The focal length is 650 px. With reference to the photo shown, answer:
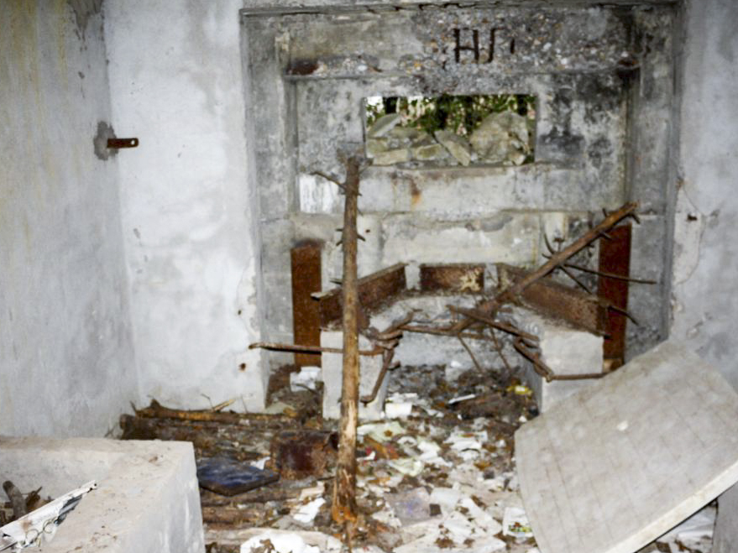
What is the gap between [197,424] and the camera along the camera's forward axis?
518 cm

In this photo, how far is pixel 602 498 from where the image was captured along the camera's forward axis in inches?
137

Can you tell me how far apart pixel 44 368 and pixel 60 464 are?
1039 mm

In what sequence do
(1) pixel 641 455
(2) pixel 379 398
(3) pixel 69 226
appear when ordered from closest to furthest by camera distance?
(1) pixel 641 455 → (3) pixel 69 226 → (2) pixel 379 398

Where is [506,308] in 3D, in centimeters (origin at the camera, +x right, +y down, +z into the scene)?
(112, 26, 528)

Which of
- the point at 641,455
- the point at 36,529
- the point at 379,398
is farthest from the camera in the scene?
the point at 379,398

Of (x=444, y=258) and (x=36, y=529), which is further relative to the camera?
(x=444, y=258)

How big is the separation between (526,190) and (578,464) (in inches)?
97.6

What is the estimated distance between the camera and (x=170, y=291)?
5.22 m

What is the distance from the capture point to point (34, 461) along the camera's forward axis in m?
3.14

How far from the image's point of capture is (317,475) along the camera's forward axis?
4.35m

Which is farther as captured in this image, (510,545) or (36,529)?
(510,545)

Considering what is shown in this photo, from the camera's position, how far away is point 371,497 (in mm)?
4124

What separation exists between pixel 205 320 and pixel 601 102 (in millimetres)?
3684

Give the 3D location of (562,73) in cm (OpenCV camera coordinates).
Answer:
(154, -161, 520)

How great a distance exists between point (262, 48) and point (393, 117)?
156 centimetres

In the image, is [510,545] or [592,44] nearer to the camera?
[510,545]

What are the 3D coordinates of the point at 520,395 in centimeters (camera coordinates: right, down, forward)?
(125, 99, 537)

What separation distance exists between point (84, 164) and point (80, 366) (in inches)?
54.9

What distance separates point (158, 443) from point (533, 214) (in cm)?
356

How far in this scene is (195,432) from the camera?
199 inches

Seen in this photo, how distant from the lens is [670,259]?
501 centimetres

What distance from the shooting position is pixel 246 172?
5023mm
